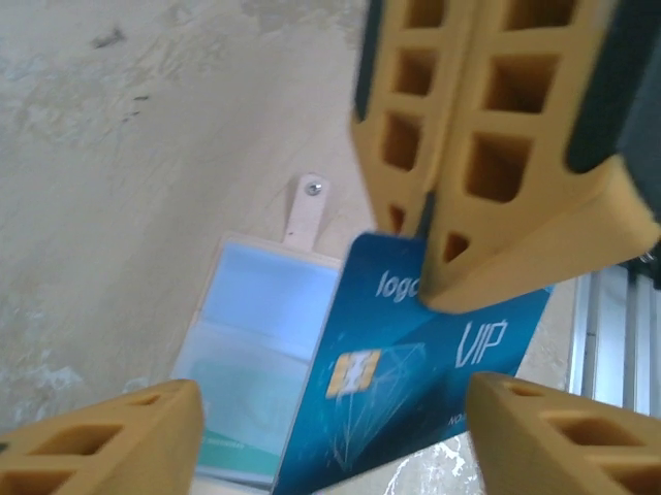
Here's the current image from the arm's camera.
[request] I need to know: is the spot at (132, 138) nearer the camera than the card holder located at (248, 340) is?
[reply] no
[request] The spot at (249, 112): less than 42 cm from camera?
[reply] yes
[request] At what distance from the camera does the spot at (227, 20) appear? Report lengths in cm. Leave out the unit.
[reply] 37.5
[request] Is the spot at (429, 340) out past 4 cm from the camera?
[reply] yes
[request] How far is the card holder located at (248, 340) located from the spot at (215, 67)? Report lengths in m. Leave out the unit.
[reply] 0.241
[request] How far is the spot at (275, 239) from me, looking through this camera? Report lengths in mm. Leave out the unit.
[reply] 290
